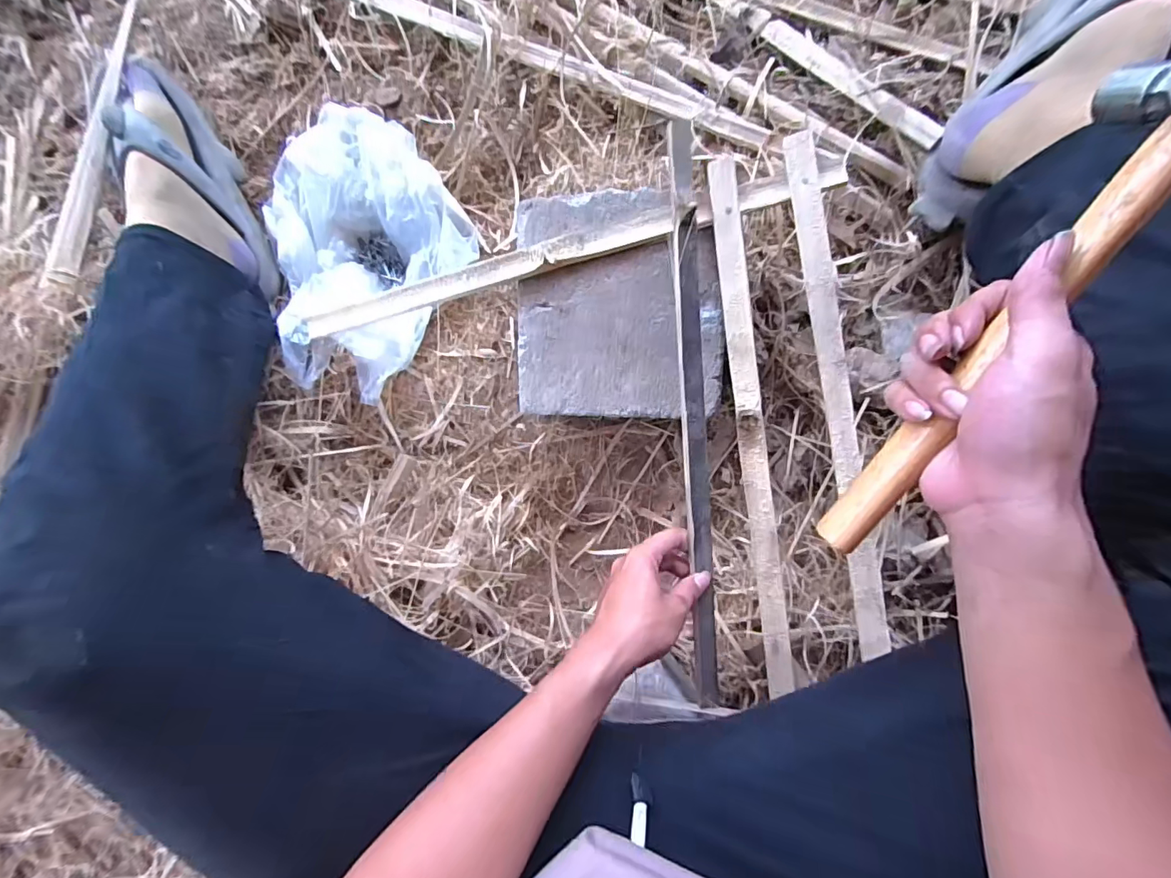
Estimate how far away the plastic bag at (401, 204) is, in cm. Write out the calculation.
Edge pixels: (365, 108), (365, 404)
Actual span across the view ≈ 32.6 cm
Span in the image = 404 - 108 = 296 px
Focal length ≈ 490 px
Depth = focal length · actual span / span in the image = 490 · 32.6 / 296 = 54.0 cm
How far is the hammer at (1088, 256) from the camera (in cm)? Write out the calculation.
Edge pixels: (1165, 62), (847, 553)
Actual span across the view ≈ 29.6 cm
Span in the image = √((1165 - 847)² + (553 - 62)²) = 585 px
Depth = focal length · actual span / span in the image = 490 · 29.6 / 585 = 24.8 cm
